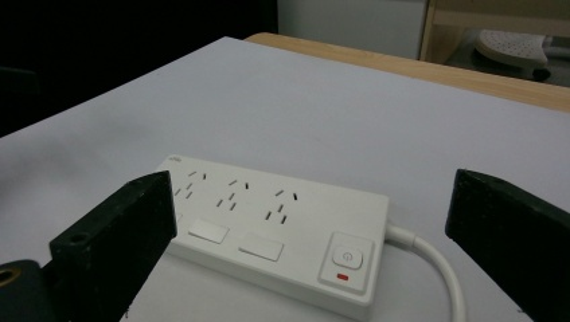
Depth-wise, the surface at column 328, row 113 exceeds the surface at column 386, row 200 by 13.8 centimetres.
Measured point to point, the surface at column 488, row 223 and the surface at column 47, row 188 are 39.5 centimetres apart.
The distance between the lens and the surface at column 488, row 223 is 7.9 centimetres.
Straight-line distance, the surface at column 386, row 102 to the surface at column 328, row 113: 7.2 centimetres.
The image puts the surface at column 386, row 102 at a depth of 35.7 centimetres.
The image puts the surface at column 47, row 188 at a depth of 31.7 centimetres.
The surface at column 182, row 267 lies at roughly 22.4 centimetres from the camera.
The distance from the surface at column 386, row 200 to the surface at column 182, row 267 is 16.3 centimetres.
